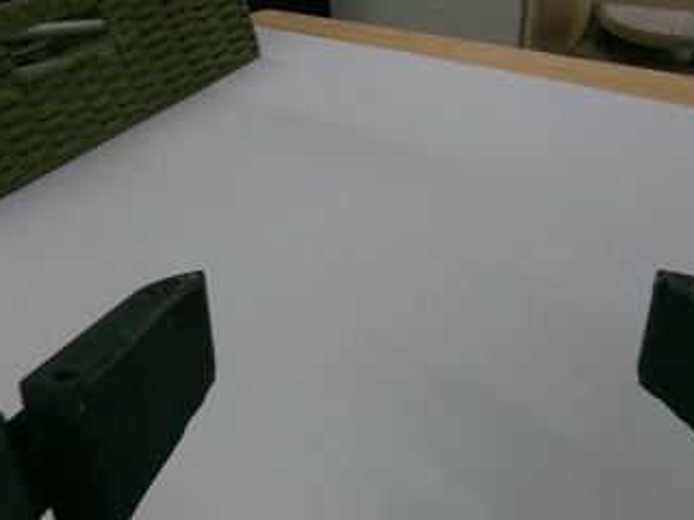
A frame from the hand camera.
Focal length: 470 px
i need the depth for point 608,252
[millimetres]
256 millimeters
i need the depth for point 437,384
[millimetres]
219 millimeters
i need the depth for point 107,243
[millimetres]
337 millimeters
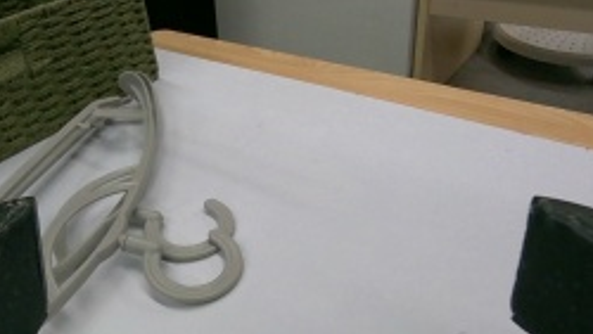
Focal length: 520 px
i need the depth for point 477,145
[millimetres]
436 millimeters
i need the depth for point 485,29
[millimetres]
2136 millimeters
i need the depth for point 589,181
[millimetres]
392 millimeters
